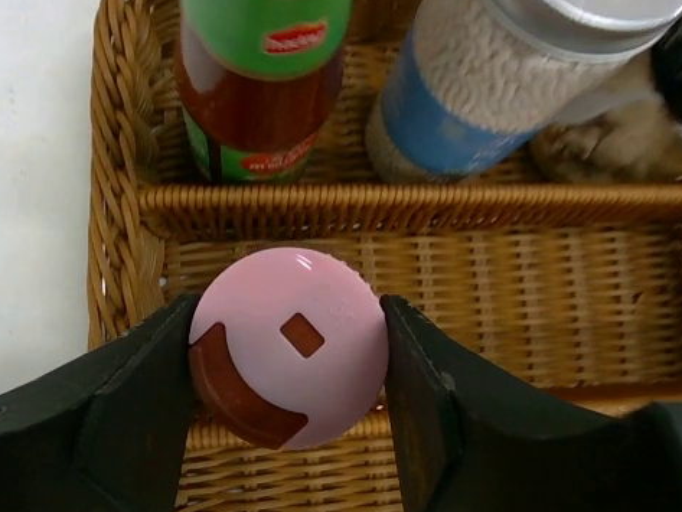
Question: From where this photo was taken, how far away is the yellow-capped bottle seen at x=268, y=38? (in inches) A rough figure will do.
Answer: 5 in

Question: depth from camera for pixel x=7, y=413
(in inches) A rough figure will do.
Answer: 3 in

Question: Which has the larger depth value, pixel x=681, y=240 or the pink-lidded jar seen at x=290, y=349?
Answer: Pixel x=681, y=240

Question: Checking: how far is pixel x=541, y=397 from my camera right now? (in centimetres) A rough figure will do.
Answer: 8 cm

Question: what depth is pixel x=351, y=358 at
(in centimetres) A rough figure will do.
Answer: 13 cm

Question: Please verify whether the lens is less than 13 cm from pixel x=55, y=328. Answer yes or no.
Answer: No

